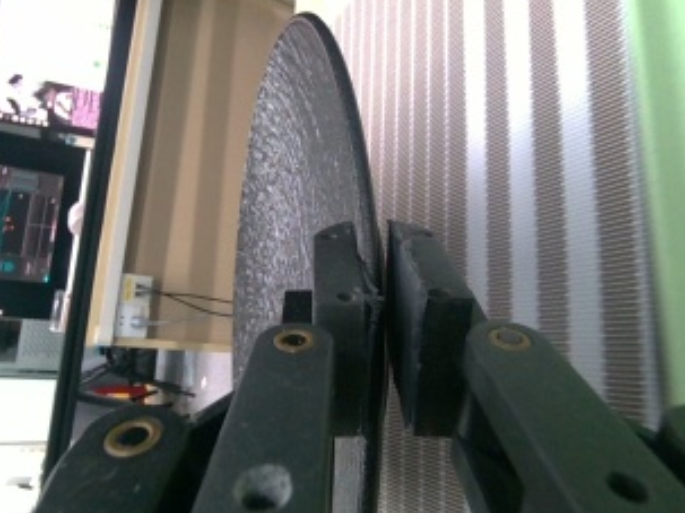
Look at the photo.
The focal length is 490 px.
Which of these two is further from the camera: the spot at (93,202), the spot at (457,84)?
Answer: The spot at (93,202) is the more distant one.
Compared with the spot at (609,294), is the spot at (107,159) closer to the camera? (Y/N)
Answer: N
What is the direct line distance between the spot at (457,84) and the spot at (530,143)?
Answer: 57 millimetres
